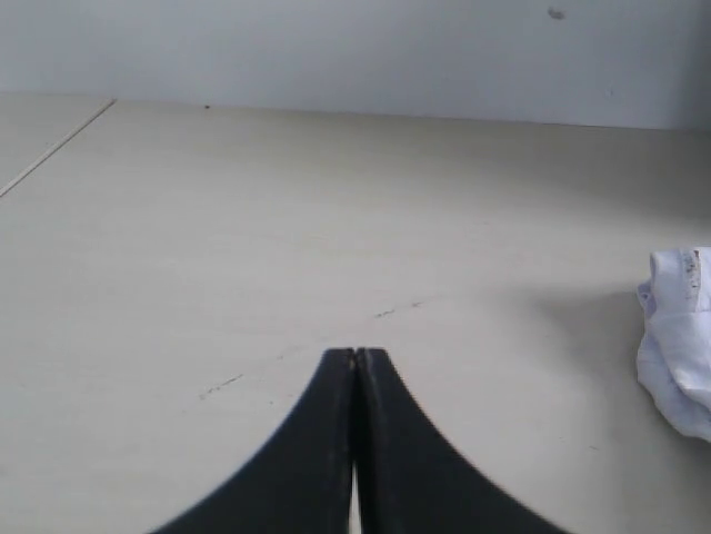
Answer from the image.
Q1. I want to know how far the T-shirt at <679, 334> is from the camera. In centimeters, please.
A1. approximately 30.9 cm

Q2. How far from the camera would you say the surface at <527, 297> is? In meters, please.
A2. approximately 0.394 m

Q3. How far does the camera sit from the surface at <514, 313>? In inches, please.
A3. approximately 15.0 in

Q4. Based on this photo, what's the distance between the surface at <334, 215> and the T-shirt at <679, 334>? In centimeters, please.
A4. approximately 27.4 cm

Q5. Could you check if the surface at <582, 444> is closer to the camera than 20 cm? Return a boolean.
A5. false

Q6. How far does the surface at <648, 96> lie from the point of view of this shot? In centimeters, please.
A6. approximately 62.8 cm

